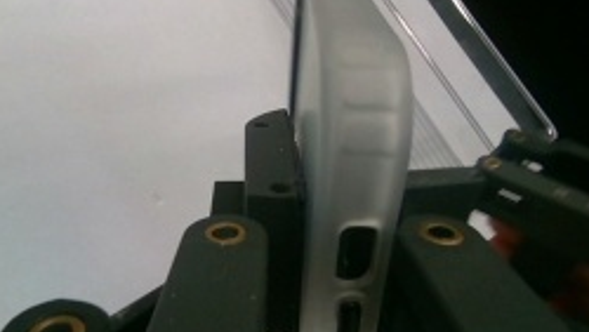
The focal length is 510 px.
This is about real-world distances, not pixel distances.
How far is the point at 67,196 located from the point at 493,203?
0.171m

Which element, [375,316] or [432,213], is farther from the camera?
[432,213]

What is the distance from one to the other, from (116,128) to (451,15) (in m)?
0.275

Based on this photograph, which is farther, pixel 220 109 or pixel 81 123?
pixel 220 109

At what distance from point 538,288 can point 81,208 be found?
18.2 centimetres

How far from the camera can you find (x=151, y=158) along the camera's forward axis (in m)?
0.251

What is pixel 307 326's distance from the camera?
84mm

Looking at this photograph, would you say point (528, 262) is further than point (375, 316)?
Yes

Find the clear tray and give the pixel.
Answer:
(444, 17)

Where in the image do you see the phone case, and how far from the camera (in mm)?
(352, 137), 72 mm

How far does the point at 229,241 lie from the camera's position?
7.4 cm

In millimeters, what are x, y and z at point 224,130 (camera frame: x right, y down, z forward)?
(-40, -20, 290)

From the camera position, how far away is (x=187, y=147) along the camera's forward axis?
0.268 metres

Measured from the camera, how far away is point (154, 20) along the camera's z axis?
29.6cm

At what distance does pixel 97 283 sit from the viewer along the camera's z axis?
0.207 metres

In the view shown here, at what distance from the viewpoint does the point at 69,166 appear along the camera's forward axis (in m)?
0.223

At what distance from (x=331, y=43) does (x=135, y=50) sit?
22.7cm

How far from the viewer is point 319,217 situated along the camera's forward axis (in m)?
0.077

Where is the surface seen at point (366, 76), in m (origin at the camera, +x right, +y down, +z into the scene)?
(0.010, -0.012, 0.072)
